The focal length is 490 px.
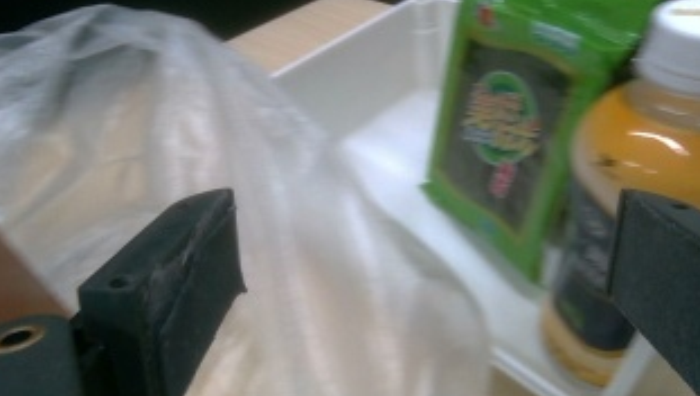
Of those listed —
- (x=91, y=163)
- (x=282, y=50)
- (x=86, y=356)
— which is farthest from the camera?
(x=282, y=50)

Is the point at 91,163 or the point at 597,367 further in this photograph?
the point at 91,163

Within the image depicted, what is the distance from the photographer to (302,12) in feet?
2.02

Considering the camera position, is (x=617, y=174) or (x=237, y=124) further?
(x=237, y=124)

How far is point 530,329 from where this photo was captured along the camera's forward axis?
25.6 cm

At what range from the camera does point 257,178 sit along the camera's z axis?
18.5 centimetres

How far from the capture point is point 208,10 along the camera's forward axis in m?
1.32

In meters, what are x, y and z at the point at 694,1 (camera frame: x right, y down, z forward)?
(0.108, -0.062, 0.144)

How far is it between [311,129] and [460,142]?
12.6 cm

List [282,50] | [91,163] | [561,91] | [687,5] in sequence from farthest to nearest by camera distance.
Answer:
[282,50] → [91,163] → [561,91] → [687,5]

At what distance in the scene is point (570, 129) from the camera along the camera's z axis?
0.22 metres

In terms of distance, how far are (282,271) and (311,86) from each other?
0.659 feet

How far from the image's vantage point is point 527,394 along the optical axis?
23.4 centimetres

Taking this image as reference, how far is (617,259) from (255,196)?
0.412ft

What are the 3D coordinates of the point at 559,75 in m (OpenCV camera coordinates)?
(0.096, -0.056, 0.217)

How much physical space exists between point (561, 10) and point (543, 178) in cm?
7.9

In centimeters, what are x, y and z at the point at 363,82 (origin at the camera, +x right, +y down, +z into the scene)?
(1.1, -9.2, 38.3)

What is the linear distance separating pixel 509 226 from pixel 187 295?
0.22 meters

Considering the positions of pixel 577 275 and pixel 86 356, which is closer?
pixel 86 356

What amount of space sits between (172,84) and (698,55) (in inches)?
7.25

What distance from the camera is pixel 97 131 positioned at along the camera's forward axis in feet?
0.84

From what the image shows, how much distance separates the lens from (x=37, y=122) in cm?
24.3

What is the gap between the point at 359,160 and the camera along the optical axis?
1.228 ft
